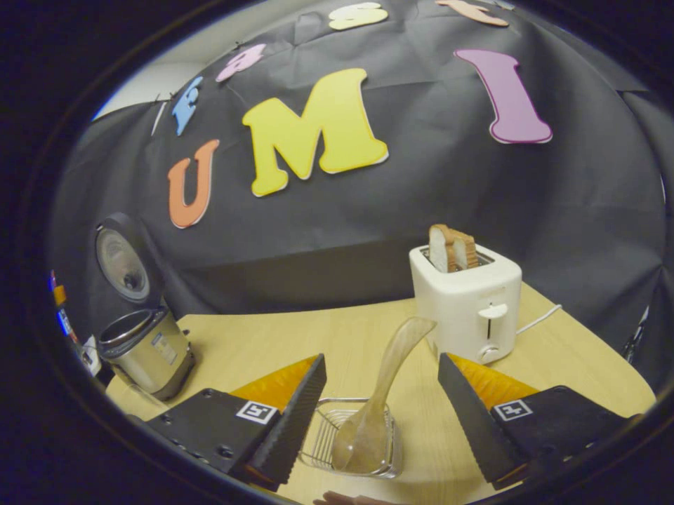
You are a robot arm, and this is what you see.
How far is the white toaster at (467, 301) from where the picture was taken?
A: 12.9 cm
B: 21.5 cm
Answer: B
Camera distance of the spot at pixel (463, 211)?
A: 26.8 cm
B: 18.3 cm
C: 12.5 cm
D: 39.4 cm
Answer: D
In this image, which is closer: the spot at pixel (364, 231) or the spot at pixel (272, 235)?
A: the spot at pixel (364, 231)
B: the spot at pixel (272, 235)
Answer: A
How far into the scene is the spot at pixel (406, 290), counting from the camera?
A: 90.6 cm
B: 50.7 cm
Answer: B
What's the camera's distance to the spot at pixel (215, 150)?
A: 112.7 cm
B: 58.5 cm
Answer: B
